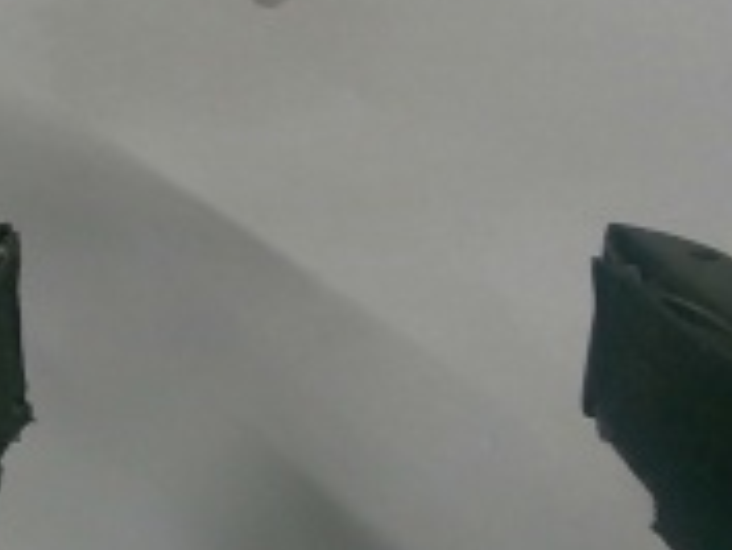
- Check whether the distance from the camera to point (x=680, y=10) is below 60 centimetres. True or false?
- true
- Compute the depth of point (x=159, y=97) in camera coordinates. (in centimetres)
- 20.5 centimetres
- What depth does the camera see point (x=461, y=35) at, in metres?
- 0.234 metres
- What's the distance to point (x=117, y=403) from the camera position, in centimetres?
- 15.0 centimetres
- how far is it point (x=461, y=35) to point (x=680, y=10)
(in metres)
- 0.062 metres
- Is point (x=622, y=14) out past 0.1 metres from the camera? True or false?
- true
